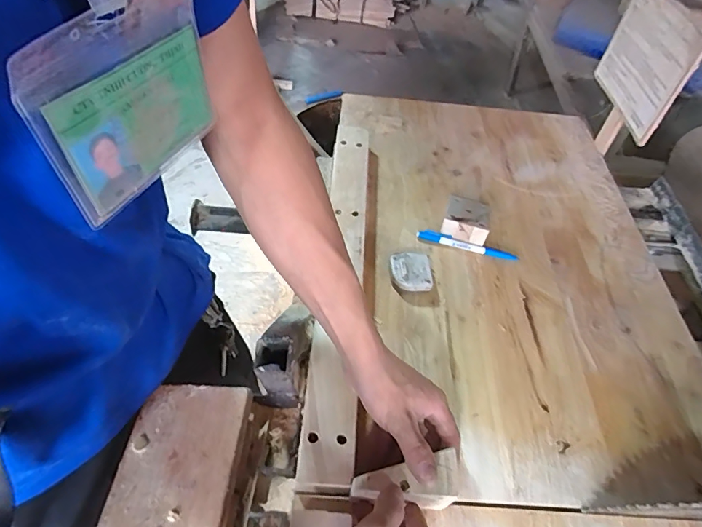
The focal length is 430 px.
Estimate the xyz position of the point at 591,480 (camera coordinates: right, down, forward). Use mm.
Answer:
(233, 210, 420)

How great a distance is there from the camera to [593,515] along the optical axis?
39.9cm

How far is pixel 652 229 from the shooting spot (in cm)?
70.3

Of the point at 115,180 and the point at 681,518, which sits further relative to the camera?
the point at 681,518

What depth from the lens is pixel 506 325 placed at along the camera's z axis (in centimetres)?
52.0

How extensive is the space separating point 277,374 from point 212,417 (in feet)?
0.232

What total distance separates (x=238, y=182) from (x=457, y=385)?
1.012 ft

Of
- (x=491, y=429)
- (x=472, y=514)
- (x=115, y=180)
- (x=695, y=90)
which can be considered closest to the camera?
(x=115, y=180)

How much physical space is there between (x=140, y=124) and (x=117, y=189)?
0.108ft

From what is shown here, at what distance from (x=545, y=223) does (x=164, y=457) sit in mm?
568

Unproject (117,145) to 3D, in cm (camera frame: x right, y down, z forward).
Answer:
(-10.5, -5.3, 19.6)

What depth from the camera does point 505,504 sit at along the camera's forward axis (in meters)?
0.402

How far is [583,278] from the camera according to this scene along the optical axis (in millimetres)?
579

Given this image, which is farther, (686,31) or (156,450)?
(686,31)

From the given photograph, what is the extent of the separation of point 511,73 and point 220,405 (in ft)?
8.865

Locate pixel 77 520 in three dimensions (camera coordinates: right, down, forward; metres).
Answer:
(-0.226, 0.212, 0.363)

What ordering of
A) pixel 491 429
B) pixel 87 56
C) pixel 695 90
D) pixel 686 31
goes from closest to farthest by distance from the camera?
pixel 87 56, pixel 491 429, pixel 686 31, pixel 695 90

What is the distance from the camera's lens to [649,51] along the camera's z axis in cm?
65.0

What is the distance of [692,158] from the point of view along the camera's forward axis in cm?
123.5

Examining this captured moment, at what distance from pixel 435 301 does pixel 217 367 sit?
281mm

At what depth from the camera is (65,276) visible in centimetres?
24.5

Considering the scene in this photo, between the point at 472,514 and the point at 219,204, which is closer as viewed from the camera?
the point at 472,514

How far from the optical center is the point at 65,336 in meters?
0.265
